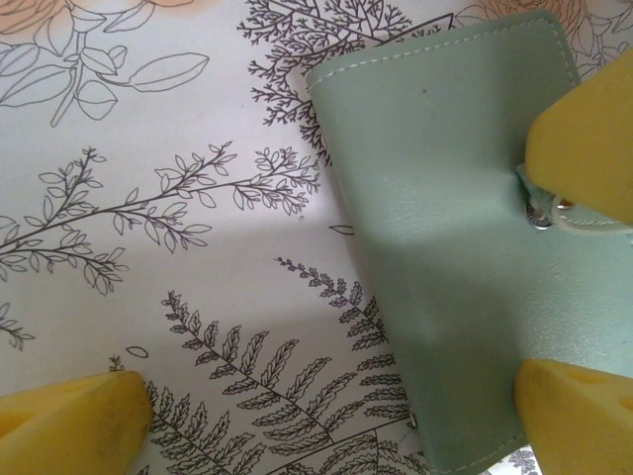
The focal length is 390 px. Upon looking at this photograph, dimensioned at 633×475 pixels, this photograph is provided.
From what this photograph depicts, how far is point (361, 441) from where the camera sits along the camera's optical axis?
101 mm

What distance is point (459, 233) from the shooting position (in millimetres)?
94

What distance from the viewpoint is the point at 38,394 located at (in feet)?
0.245

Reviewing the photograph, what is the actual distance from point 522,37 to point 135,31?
0.100 m

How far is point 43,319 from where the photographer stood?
90 millimetres

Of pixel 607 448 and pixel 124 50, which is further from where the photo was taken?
pixel 124 50

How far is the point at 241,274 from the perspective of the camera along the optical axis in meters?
0.098

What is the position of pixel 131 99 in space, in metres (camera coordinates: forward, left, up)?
(0.096, 0.047, 0.035)

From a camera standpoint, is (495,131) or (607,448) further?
(495,131)

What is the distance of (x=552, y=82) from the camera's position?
0.102 metres

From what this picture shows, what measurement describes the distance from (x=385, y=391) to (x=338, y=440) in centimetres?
1.7

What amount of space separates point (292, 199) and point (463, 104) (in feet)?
0.162

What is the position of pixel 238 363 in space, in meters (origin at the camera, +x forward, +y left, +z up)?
(0.096, 0.020, -0.031)

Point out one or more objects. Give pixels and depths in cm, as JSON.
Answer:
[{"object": "sage-green card holder", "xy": [445, 247], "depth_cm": 9.4}]

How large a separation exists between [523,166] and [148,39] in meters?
0.100

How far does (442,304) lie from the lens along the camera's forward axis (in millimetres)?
93

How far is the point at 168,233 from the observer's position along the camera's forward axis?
0.095 meters
